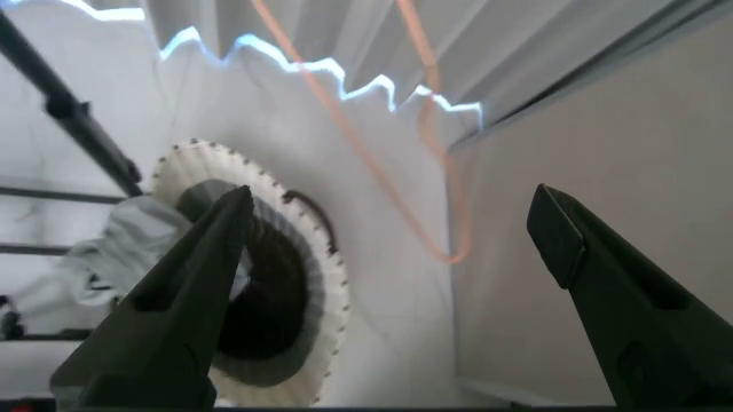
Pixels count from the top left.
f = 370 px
distance pixel [308, 153] and pixel [573, 71]
[centimeters] A rough figure will do. Digits only.

86

distance pixel [431, 261] and pixel [450, 319]
[centimeters] A rough figure will do. Digits only.

20

distance pixel [262, 252] and pixel [266, 163]
[centimeters] A rough figure will do. Digits only.

29

Report the depth value at pixel [75, 61]. [centimeters] A rough figure will do. Digits only.

105

depth of pixel [266, 163]
[centimeters] A rough figure will do. Digits only.

116

Distance of pixel [262, 252] from the lens, in centimeters? A rough figure will do. Digits only.

103

